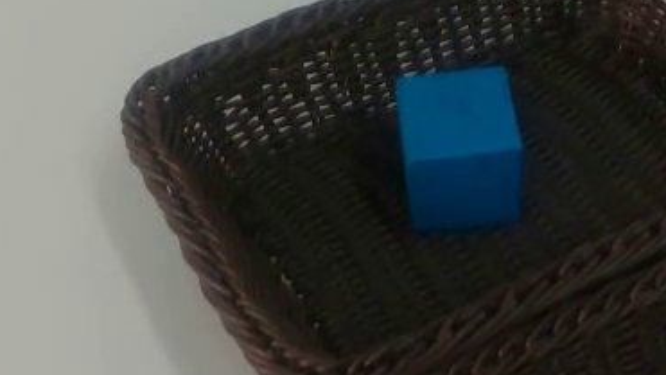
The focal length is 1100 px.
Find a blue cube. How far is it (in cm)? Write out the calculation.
Location: (462, 142)
Opposite edges: (453, 73), (471, 228)
Apparent span = sqrt((471 - 453)^2 + (228 - 73)^2) = 156 px
True span ≈ 6.9 cm
Distance = focal length * true span / apparent span = 1100 * 6.9 / 156 = 48.7 cm
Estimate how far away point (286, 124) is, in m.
0.522
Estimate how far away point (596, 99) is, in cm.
54.9
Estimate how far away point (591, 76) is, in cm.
55.9
